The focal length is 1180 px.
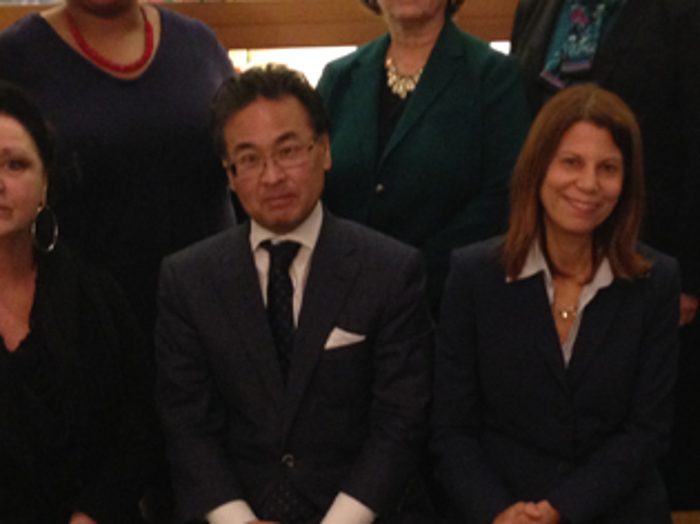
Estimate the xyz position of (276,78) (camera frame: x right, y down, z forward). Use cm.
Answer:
(-15, -37, 243)

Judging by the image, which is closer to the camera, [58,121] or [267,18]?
[58,121]

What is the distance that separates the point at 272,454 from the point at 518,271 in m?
0.62

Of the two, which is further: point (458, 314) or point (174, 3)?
point (174, 3)

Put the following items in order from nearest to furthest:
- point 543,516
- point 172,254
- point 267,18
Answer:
1. point 543,516
2. point 172,254
3. point 267,18

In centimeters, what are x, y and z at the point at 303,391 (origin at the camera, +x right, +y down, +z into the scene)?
(-9, 26, 237)

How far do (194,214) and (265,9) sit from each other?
0.77m

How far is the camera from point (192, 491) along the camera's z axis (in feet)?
7.74

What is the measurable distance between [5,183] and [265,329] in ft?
1.88

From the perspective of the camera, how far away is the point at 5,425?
90.2 inches

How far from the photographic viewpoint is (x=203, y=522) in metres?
2.42

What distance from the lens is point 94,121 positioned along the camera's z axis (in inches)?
109

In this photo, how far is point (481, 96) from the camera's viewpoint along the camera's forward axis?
276 cm

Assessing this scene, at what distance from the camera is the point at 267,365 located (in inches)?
93.6

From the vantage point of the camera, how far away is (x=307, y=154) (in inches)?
95.1

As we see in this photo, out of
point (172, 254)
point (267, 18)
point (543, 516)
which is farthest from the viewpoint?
point (267, 18)

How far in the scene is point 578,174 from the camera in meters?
2.34

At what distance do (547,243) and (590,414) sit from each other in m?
0.36

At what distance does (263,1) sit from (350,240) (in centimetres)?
120

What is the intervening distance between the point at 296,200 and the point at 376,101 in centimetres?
50

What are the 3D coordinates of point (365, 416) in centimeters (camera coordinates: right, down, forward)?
(3, 32, 245)

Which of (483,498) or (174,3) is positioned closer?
(483,498)

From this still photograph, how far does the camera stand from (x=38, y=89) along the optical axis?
2.79 metres
